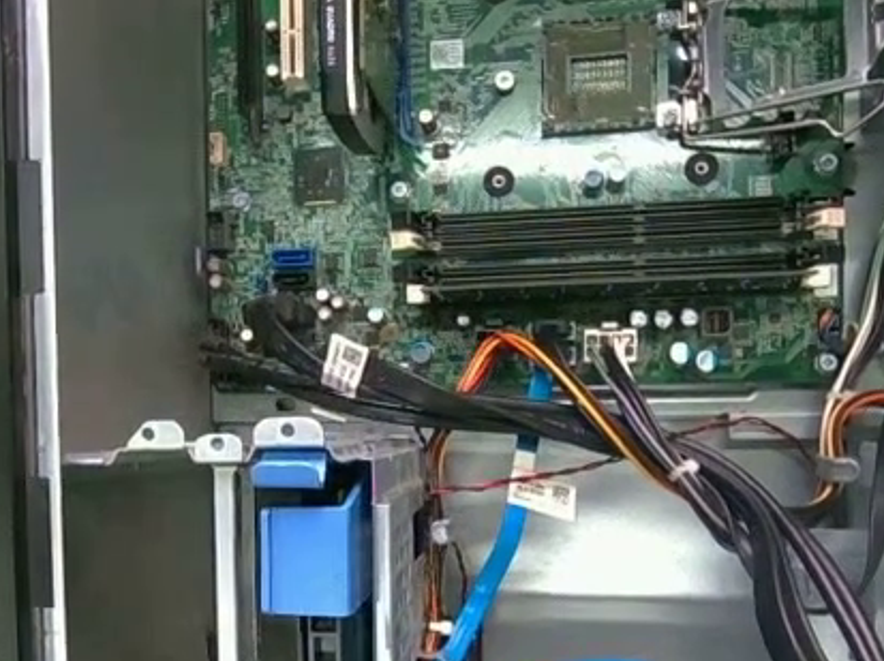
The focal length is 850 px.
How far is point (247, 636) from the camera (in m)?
0.217
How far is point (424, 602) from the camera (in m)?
0.279
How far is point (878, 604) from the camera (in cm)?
25.0
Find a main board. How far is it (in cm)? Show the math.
Location: (544, 127)
Endpoints: (208, 156), (846, 156)
Size in the image = 846 - 208 = 638 px
Actual size ≈ 24.5 cm
Distance = focal length * actual size / size in the image = 850 * 24.5 / 638 = 32.6 cm
